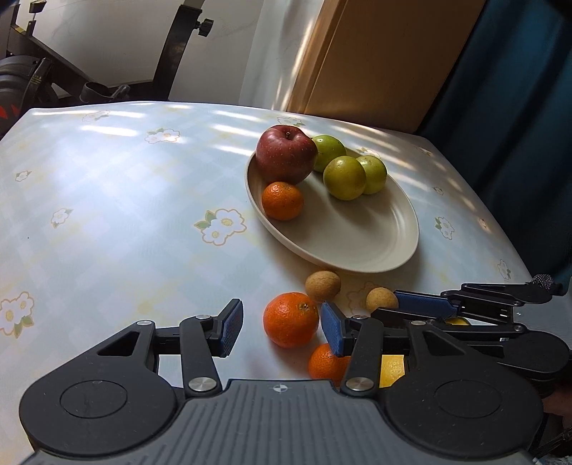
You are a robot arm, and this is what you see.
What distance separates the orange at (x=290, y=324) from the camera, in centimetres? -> 16.4 centimetres
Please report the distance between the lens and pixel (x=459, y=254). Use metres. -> 0.310 metres
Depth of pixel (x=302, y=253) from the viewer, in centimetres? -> 20.9 centimetres
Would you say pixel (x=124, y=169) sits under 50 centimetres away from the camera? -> yes
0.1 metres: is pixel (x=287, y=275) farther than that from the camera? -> yes
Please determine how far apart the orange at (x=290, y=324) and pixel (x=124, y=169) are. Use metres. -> 0.232 metres
